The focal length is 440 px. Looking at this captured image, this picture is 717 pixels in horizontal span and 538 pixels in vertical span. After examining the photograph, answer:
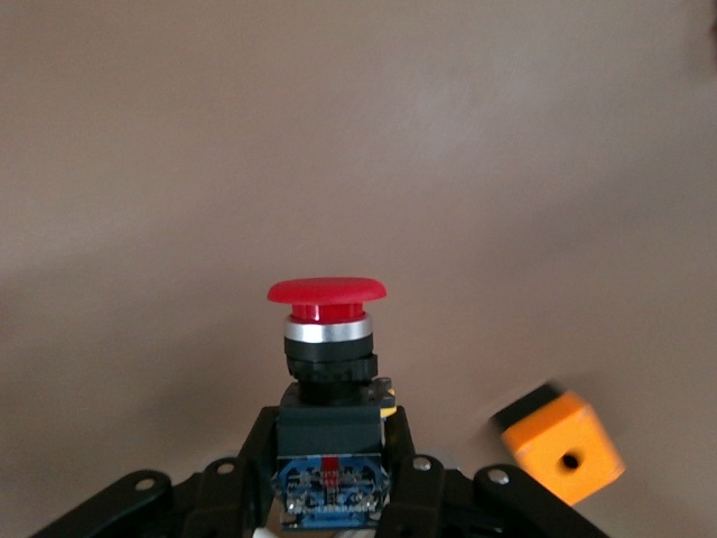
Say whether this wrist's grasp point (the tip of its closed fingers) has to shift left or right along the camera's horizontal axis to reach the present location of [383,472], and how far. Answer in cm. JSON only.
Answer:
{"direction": "right", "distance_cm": 1.8}

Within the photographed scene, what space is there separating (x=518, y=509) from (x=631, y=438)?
1.492 feet

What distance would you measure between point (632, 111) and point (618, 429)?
0.321 m

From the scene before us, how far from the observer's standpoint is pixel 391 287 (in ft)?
1.360

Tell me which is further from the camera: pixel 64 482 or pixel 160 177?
pixel 64 482

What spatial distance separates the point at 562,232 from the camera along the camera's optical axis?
0.418m

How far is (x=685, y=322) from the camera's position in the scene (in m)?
0.439

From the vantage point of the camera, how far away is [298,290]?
5.38 inches

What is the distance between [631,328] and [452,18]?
0.348 meters

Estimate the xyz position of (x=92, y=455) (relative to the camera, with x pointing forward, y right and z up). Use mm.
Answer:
(417, -261, -180)

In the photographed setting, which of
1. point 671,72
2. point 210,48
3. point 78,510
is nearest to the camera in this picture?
point 78,510

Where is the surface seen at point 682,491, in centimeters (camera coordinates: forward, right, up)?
(46.7, 34.9, -24.0)

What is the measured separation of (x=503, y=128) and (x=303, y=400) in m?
0.348

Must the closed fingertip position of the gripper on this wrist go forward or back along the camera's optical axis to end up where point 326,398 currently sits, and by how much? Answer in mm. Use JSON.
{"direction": "back", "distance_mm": 27}

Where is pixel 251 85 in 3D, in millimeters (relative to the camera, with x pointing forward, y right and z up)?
(381, -97, 164)

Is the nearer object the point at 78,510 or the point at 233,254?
the point at 78,510

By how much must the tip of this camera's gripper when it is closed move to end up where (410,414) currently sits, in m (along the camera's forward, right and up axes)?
(0.269, 0.060, -0.084)

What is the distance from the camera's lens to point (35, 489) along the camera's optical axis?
41.8 centimetres

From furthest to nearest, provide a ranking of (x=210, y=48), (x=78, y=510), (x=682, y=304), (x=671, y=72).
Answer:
(x=682, y=304), (x=671, y=72), (x=210, y=48), (x=78, y=510)

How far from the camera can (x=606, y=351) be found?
17.25 inches

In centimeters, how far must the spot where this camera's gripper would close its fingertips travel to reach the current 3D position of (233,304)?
26.8

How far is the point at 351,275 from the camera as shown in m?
0.410

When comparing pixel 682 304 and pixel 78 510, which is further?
pixel 682 304

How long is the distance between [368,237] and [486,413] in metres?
0.216

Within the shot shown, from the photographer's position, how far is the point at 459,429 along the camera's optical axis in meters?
0.439

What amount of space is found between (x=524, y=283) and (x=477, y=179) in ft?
0.363

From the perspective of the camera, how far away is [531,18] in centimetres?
38.9
